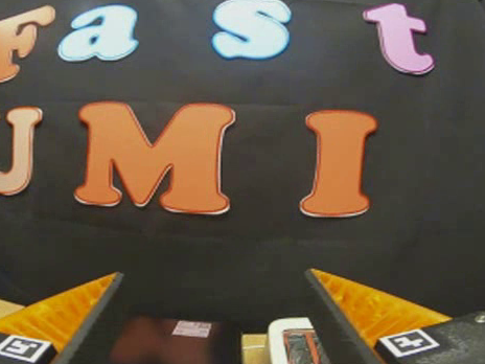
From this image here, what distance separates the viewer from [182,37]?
750 millimetres

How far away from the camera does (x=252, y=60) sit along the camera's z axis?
2.460ft

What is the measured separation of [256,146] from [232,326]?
431 millimetres

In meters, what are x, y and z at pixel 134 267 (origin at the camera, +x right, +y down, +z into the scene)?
(-0.246, 0.230, 0.743)

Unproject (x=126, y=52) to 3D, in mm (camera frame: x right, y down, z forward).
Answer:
(-284, -367, 752)

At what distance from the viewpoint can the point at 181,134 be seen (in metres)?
0.74

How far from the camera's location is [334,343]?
0.11 m

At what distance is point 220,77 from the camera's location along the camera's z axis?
0.75 meters

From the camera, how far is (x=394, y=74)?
0.76 m

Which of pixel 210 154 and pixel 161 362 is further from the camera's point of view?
pixel 210 154

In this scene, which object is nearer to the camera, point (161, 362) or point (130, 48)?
point (161, 362)

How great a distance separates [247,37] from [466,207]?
0.75 meters

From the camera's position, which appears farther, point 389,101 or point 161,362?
point 389,101

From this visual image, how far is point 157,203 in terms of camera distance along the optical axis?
0.74 meters

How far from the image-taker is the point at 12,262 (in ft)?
2.48

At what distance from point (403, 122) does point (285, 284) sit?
1.694ft

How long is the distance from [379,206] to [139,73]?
0.67 m

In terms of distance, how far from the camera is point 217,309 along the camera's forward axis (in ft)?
2.44

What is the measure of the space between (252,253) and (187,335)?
0.28 metres

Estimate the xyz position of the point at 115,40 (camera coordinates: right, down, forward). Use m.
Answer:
(-0.317, -0.409, 0.753)

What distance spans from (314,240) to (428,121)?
439 mm
